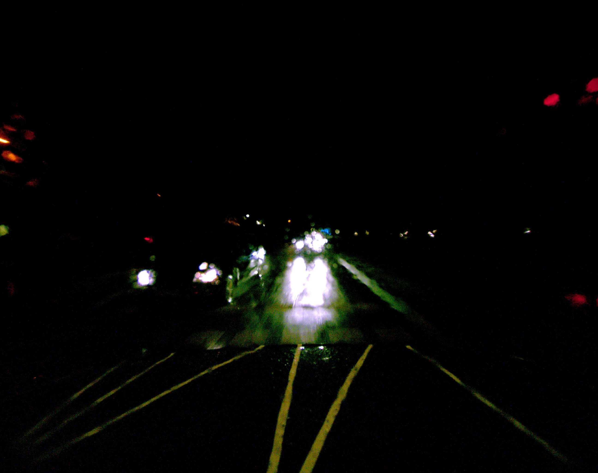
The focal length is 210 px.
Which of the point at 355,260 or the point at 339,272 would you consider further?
the point at 355,260

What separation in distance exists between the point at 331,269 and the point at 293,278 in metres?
1.99

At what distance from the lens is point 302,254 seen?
50.3ft

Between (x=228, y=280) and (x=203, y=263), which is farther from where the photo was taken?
(x=228, y=280)

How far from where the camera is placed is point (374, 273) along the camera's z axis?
24.0 feet

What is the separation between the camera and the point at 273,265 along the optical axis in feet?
38.7

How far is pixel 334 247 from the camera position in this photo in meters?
18.8

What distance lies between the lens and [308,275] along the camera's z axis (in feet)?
26.6

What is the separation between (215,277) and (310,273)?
479cm

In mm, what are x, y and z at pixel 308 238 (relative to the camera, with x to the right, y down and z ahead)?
(702, -49, 17757)

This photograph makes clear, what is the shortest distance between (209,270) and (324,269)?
5698mm

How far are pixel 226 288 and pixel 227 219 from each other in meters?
33.4

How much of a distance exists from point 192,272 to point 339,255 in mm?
9858

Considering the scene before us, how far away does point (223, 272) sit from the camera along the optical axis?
4.42m

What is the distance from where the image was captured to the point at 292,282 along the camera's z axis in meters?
7.22

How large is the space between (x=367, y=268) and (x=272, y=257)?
8.97 m

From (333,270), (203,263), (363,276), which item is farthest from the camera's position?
(333,270)

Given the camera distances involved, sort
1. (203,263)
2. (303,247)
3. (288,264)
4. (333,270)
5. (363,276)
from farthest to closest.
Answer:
(303,247)
(288,264)
(333,270)
(363,276)
(203,263)

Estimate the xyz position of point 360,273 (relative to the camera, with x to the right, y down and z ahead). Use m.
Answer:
(2.14, 1.22, 7.47)

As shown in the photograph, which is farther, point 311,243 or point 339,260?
point 311,243

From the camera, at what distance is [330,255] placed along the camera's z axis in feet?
45.7

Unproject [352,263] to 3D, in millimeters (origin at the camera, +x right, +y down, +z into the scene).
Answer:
(2362, 1110, 9424)

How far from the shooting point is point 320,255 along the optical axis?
14225 mm
